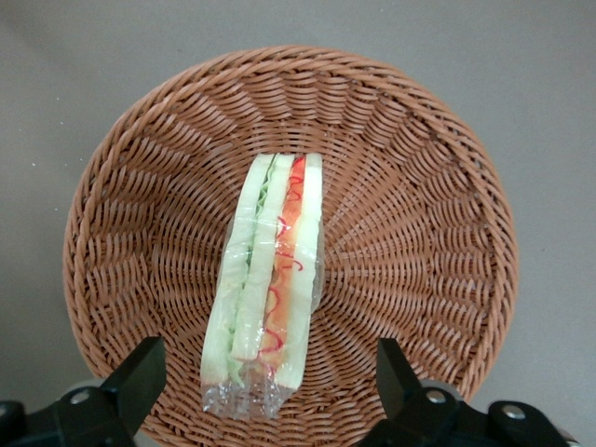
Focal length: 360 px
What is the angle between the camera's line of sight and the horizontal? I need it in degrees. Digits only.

82

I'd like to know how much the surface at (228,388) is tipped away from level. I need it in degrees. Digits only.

9

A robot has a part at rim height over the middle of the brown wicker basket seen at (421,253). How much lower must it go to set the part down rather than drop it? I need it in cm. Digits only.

4.6

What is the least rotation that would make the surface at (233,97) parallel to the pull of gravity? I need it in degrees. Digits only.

30

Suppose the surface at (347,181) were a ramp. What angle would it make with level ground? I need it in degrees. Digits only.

2

